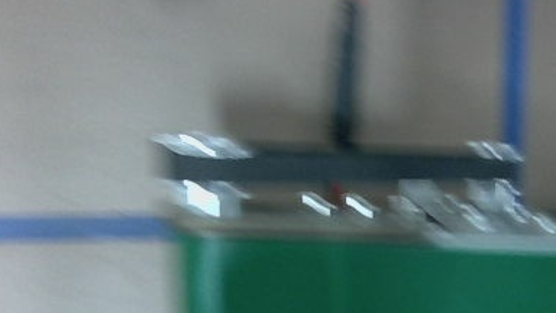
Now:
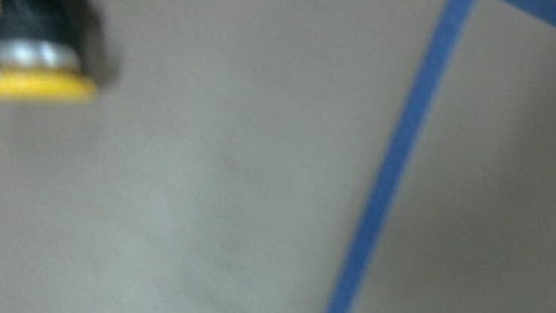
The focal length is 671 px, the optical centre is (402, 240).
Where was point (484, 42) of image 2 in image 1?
out of view
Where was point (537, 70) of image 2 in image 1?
out of view
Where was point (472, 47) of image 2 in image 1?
out of view
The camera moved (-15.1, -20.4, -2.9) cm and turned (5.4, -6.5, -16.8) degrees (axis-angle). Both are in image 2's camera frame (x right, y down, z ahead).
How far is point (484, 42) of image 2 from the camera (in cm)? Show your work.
In image 1: out of view, so can't triangulate
Depth by eye ≈ 26.2 cm
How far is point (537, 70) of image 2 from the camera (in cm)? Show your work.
In image 1: out of view, so can't triangulate
Depth by eye ≈ 26.4 cm
